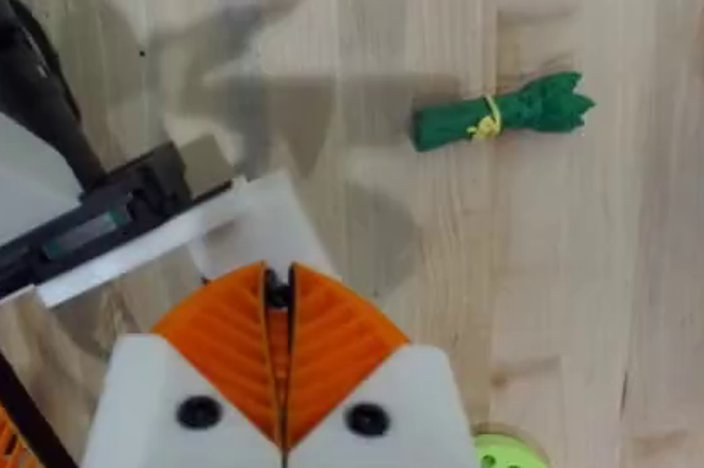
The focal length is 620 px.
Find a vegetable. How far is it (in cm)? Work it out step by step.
Position in the image: (501, 111)
Opposite edges: (413, 122), (590, 98)
Apparent size = √((590 - 413)² + (122 - 98)²) = 179 px
Physical size ≈ 9.8 cm
Distance = focal length · physical size / apparent size = 620 · 9.8 / 179 = 33.9 cm
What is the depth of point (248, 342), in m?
0.15
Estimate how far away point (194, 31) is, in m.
0.36
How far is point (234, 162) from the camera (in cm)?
38.0
